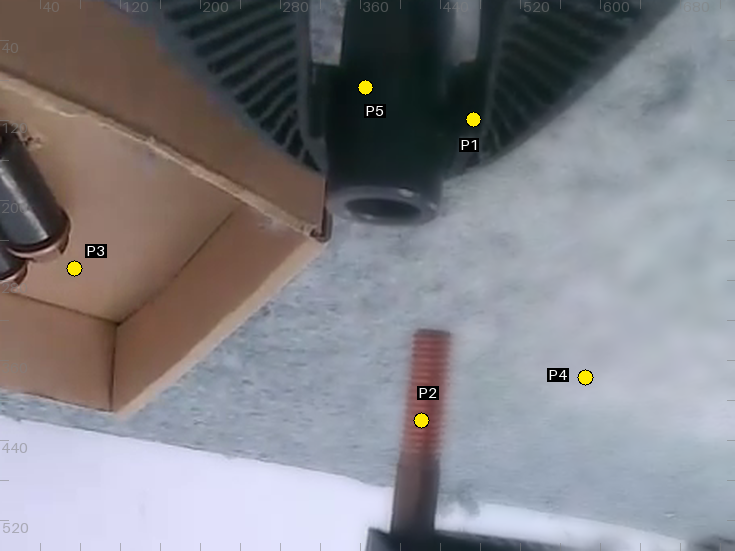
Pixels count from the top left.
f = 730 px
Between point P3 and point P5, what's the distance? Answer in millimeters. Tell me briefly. Looks like 246 mm.
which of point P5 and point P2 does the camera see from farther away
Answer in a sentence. Point P2 is the farther one.
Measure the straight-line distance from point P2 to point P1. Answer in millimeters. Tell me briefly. Around 73 mm.
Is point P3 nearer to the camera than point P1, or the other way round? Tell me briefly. Going with point P1.
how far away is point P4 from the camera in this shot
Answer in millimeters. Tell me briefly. Estimated at 399 mm.
